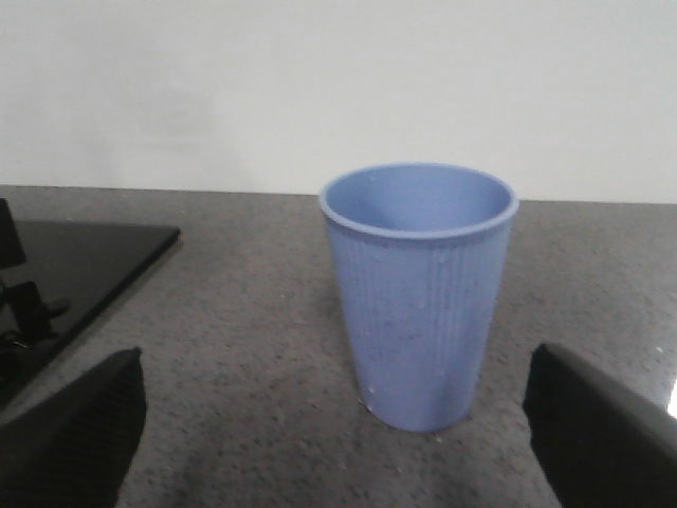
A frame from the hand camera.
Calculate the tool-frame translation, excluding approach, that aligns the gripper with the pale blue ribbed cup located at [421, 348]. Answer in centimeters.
right by 3.3cm; down by 4.3cm

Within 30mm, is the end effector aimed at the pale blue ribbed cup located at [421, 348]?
no

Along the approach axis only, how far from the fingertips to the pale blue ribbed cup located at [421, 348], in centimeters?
~8.3cm

